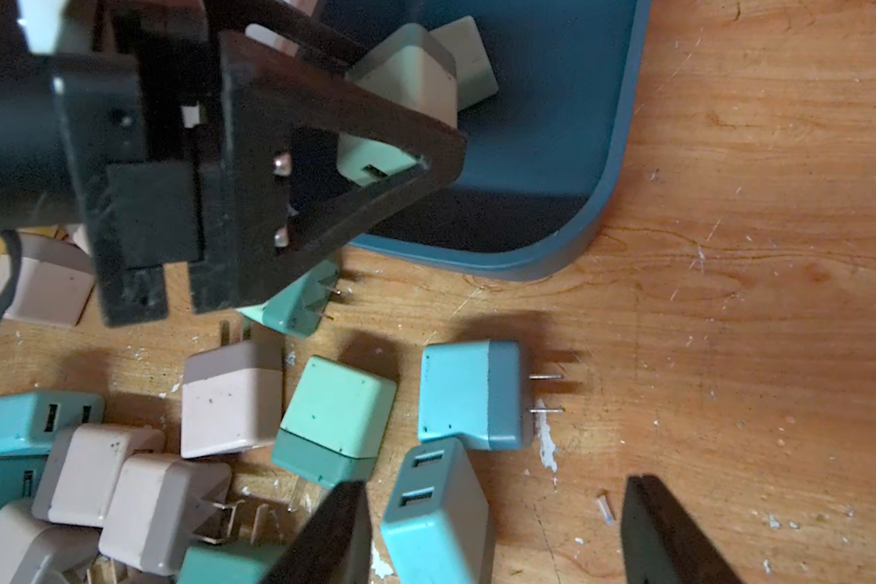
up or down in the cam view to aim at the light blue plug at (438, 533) down
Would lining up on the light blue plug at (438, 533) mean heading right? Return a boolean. False
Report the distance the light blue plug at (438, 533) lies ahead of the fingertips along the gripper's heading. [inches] 1.7
